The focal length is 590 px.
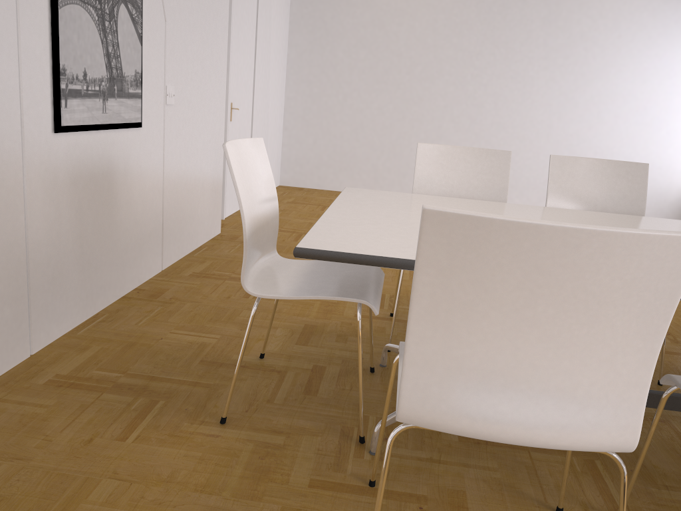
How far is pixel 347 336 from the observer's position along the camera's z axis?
2846mm

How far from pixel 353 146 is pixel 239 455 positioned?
5.88 meters

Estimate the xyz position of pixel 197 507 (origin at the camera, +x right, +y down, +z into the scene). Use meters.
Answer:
(-0.38, 0.71, 1.59)

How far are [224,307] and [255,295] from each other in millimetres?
1233

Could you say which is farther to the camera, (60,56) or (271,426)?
(60,56)

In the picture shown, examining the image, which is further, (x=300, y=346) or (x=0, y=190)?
(x=300, y=346)

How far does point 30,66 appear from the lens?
2.17 m

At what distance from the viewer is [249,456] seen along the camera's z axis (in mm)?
1830

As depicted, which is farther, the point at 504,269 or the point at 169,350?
the point at 169,350

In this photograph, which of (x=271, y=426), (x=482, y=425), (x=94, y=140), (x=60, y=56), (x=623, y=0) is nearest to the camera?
(x=482, y=425)

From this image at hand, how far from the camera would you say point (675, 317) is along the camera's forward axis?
141 inches

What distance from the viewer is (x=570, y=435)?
1.14 metres

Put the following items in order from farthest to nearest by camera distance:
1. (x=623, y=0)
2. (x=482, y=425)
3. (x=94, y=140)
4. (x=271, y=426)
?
(x=623, y=0) > (x=94, y=140) > (x=271, y=426) > (x=482, y=425)

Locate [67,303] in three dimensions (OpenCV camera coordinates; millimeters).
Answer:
(-1203, 264, 2598)

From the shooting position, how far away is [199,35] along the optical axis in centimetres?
382

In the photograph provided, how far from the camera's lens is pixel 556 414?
113 cm

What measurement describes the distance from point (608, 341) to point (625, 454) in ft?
3.88

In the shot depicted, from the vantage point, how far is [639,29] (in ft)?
22.1

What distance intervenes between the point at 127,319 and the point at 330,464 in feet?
4.72

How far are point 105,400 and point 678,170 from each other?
23.1ft

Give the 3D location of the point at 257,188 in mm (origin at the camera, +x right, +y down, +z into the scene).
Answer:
(-304, -198, 2146)

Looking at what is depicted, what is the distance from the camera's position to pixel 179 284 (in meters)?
3.40

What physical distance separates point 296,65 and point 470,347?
6.62 m
